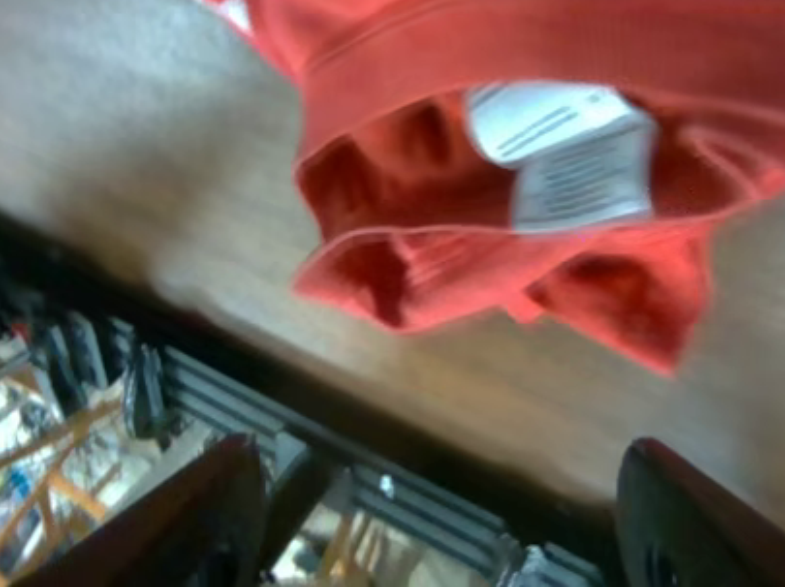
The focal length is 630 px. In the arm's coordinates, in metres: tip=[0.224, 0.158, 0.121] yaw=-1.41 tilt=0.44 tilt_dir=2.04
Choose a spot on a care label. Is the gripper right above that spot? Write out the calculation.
Care label: pixel (530, 115)
Spot straight below the gripper: (563, 241)
Offset right in the image ≈ -0.013 m
Offset up in the image ≈ 0.026 m
Image right, in the arm's axes = (cos(yaw), sin(yaw)) = (cos(-1.41), sin(-1.41)) = (0.160, -0.987)
Image up, in the arm's axes = (-sin(yaw), cos(yaw)) = (0.987, 0.160)
Move = offset right × image right + offset up × image up = -0.013 × (0.160, -0.987) + 0.026 × (0.987, 0.160) = (0.024, 0.017) m
New position = tip + move = (0.224, 0.158) + (0.024, 0.017) = (0.248, 0.175) m
Distance to move = √(0.024² + 0.017²) = 0.029 m
Lined up (within 0.02 m)? 0.029 ≥ 0.02, so no
